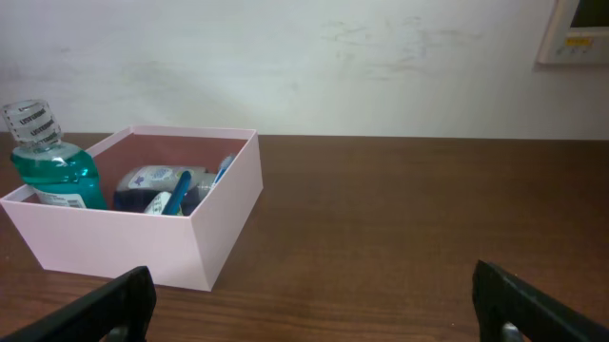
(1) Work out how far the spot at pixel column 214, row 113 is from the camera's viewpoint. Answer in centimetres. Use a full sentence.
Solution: The range from the camera to the spot at pixel column 214, row 113 is 62.6 cm.
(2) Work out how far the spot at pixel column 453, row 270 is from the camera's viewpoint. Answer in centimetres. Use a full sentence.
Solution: The range from the camera to the spot at pixel column 453, row 270 is 31.4 cm.
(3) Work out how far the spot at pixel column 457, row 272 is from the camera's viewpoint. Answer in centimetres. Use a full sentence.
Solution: The range from the camera to the spot at pixel column 457, row 272 is 31.1 cm.
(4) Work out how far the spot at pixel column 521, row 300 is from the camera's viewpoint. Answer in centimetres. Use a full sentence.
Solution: The range from the camera to the spot at pixel column 521, row 300 is 7.3 cm.
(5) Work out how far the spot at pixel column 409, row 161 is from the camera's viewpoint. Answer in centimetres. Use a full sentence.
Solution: The range from the camera to the spot at pixel column 409, row 161 is 52.7 cm.
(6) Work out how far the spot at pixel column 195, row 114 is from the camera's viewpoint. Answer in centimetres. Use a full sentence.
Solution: The range from the camera to the spot at pixel column 195, row 114 is 63.1 cm.
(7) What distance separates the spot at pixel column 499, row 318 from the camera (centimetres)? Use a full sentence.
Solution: The estimated depth of the spot at pixel column 499, row 318 from the camera is 8.1 cm.
